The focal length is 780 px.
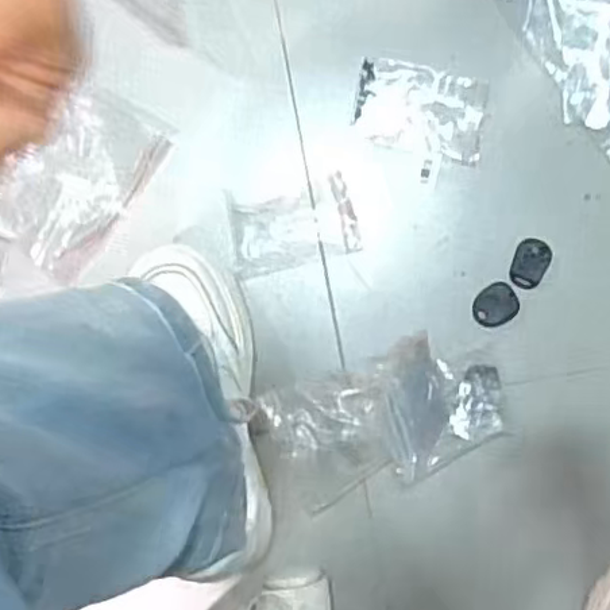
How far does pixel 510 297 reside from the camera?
0.616 meters

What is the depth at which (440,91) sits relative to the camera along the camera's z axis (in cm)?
63.2

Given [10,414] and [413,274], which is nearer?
[10,414]

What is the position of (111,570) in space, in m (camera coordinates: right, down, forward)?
(-0.090, 0.124, 0.369)

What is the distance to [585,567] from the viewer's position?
2.014 feet

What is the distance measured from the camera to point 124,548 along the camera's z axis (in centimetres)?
38.0

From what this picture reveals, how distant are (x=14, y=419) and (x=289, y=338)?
334 mm

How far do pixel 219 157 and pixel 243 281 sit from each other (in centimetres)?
10.1

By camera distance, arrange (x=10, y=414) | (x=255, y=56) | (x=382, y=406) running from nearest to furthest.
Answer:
1. (x=10, y=414)
2. (x=382, y=406)
3. (x=255, y=56)

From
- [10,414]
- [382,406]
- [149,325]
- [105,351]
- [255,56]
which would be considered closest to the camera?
[10,414]

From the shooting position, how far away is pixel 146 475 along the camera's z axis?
399 mm

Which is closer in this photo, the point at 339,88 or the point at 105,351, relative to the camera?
the point at 105,351

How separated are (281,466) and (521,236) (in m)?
0.265

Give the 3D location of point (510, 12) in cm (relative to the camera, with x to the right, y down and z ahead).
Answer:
(16.3, -23.0, 62.3)

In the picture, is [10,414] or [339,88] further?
[339,88]

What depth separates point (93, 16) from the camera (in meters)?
0.640

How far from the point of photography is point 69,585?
32.4 cm

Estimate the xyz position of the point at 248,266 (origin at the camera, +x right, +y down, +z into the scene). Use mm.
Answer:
(-43, -29, 631)

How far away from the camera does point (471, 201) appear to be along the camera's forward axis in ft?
2.060

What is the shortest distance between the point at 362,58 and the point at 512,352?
0.264 meters

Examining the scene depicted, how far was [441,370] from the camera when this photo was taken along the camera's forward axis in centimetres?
60.0

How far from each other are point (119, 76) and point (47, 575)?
0.447 metres

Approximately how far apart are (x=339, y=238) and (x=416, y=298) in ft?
0.257
